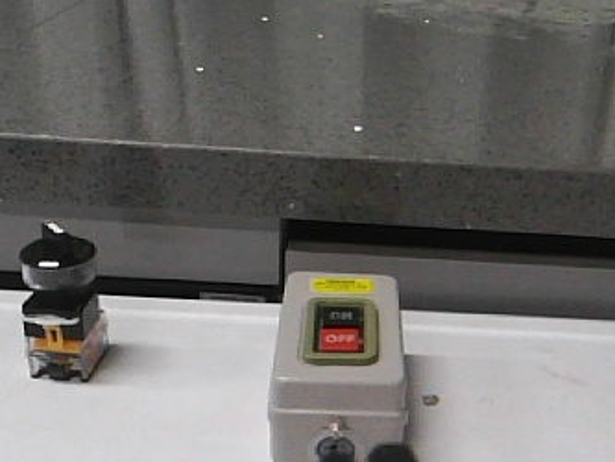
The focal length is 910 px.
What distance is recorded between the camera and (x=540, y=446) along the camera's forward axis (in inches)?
16.31

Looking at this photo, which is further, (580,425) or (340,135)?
(340,135)

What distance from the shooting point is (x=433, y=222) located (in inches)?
19.53

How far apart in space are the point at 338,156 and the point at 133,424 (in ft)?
0.572

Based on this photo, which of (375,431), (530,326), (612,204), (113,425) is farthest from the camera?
(530,326)

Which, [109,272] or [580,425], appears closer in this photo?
[580,425]

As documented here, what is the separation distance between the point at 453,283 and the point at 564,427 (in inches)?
4.91

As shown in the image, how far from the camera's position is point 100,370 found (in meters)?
0.465

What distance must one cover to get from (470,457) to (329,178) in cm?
16.9

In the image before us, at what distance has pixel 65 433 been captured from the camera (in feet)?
1.375

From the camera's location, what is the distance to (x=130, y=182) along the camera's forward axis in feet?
1.647

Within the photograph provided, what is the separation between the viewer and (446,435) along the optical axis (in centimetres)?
42.2

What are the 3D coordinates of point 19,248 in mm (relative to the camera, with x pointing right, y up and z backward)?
(-164, -10, -535)

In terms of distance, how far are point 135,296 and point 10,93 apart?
0.147 meters

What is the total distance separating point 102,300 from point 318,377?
19.8 centimetres

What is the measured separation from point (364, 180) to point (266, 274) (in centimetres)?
8.7

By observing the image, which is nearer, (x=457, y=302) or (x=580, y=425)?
(x=580, y=425)

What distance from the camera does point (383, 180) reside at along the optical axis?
49.0cm

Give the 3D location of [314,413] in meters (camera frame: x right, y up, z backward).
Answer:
(0.003, -0.077, -0.380)

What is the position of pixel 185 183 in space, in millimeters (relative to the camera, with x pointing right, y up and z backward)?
(-66, 25, -500)

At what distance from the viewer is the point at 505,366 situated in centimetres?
47.7

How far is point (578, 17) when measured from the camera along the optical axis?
0.882 metres

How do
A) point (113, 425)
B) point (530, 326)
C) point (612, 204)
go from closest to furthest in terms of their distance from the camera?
point (113, 425)
point (612, 204)
point (530, 326)
